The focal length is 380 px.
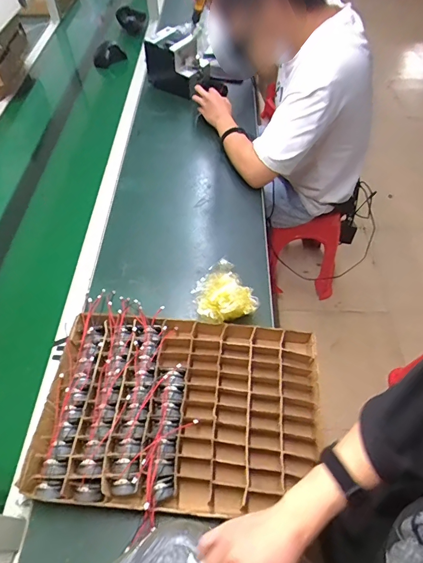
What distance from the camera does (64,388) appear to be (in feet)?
2.14

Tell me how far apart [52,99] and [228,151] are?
105.0 centimetres

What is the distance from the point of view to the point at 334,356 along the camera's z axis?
1589 millimetres

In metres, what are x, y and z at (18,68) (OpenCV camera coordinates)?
(-0.705, -0.778, 1.383)

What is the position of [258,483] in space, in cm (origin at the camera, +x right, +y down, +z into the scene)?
(7.5, 32.0, 59.9)

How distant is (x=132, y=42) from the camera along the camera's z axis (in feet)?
5.60

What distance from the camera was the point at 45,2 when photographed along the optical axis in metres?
1.67

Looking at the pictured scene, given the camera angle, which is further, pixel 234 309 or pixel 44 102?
pixel 44 102

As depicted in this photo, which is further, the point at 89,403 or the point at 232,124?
the point at 232,124

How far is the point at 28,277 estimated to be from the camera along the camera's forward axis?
92.0 centimetres

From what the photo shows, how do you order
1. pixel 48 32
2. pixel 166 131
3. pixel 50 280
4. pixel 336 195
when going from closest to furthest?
1. pixel 50 280
2. pixel 166 131
3. pixel 336 195
4. pixel 48 32

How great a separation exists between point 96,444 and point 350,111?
969 millimetres

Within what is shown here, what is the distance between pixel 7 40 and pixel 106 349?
1.21 meters

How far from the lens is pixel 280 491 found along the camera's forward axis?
568 mm

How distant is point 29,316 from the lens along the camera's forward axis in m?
0.89

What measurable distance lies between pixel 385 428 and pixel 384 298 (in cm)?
128.7

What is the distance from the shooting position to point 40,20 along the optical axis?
66.59 inches

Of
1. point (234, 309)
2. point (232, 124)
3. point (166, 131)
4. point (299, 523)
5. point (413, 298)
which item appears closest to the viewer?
point (299, 523)

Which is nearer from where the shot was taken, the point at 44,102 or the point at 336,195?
the point at 336,195

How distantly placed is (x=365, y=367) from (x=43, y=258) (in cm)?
129.9

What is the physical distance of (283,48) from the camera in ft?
3.56

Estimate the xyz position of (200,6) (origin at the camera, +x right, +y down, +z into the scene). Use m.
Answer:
(-0.035, -0.900, 1.239)

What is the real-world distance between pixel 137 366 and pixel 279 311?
1.06 meters
